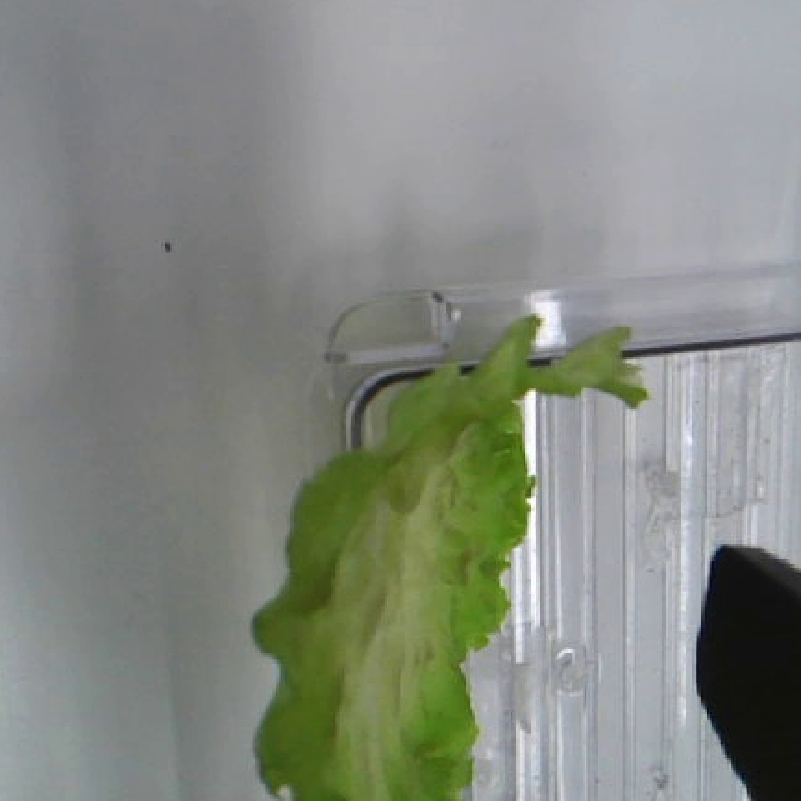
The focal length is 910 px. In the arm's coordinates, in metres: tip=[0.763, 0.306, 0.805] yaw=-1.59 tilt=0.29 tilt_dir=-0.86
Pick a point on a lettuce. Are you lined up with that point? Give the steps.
Lettuce: pixel (406, 531)
Where the gripper would land: (341, 614)
Gap right in the picture ≈ 0.018 m
Gap up in the picture ≈ 0.000 m
Picture right, in the arm's axes = (cos(yaw), sin(yaw)) = (cos(-1.59), sin(-1.59)) = (-0.019, -1.000)
Picture up, in the arm's axes = (-sin(yaw), cos(yaw)) = (1.000, -0.019)
Move = gap right * picture right + gap up * picture up = 0.018 * (-0.019, -1.000) + 0.000 * (1.000, -0.019) = (0.000, -0.018) m
Goal = tip + move = (0.763, 0.306) + (0.000, -0.018) = (0.763, 0.288) m
Distance to move = sqrt(0.000^2 + (-0.018)^2) = 0.018 m
Lined up (within 0.02 m)? 0.018 < 0.02, so yes
